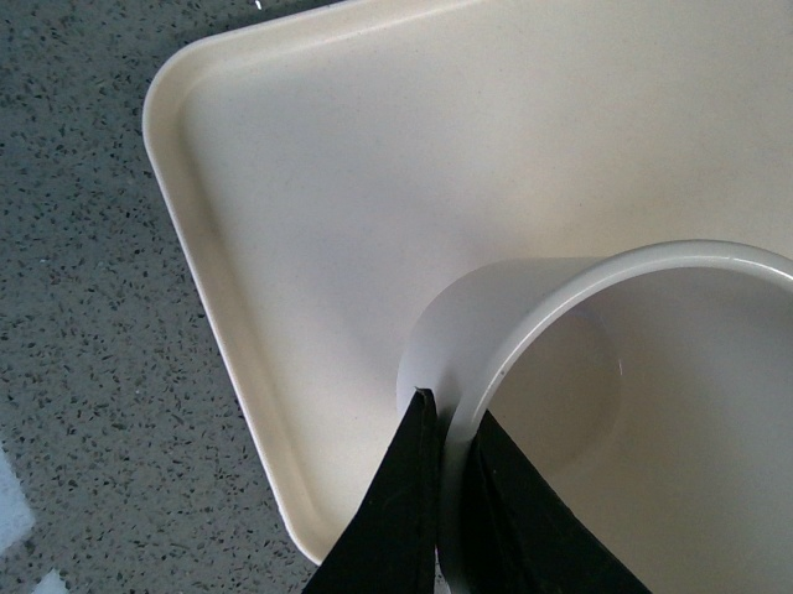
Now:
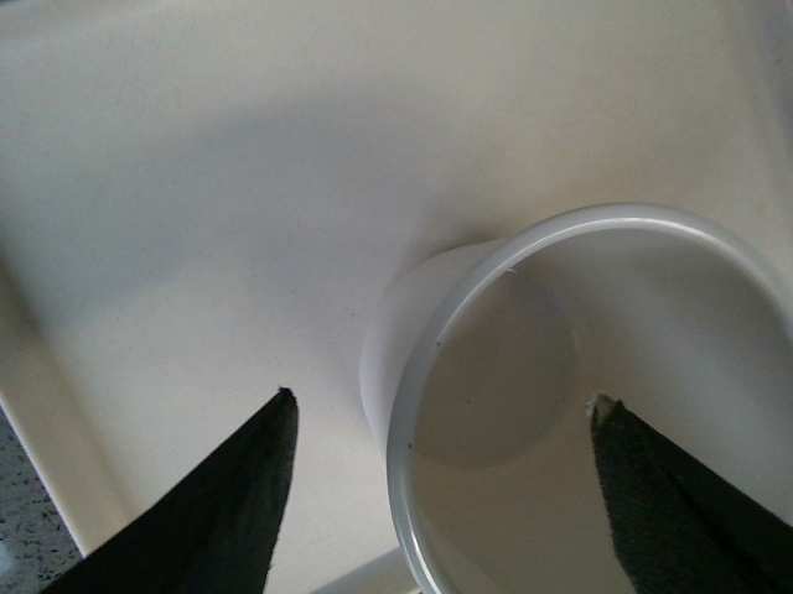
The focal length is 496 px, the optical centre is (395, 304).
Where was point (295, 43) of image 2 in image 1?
[451, 69]
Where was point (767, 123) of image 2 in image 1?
out of view
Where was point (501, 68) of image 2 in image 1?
[611, 101]
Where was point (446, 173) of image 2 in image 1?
[560, 183]
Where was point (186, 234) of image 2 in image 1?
[354, 214]
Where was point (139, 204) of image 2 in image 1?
[320, 187]
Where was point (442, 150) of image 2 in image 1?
[559, 163]
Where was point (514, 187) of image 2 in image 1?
[614, 198]
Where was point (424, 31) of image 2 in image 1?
[552, 67]
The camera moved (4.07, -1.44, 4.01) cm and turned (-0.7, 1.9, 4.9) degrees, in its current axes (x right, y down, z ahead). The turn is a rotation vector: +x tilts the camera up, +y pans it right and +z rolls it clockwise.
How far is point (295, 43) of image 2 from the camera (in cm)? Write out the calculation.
In image 1: (451, 69)
Lens distortion: small
Without the rotation = (451, 69) rotated by (0.7, -1.9, -4.9) degrees = (414, 59)
Disparity in x = 414 − 295 = 119 px
Pixels from centre = 414 − 395 = 19 px
Depth = (focal length × move right − pixels from centre × move ahead) ÷ disparity = (496 × 4.07 − 19 × 4.01) ÷ 119 = (2018.72 − 76.19) ÷ 119 = 1942.53 ÷ 119 = 16.3 cm
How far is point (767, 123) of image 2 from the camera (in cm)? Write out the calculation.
In image 1: out of view, so can't triangulate
Estimated depth ≈ 19.2 cm
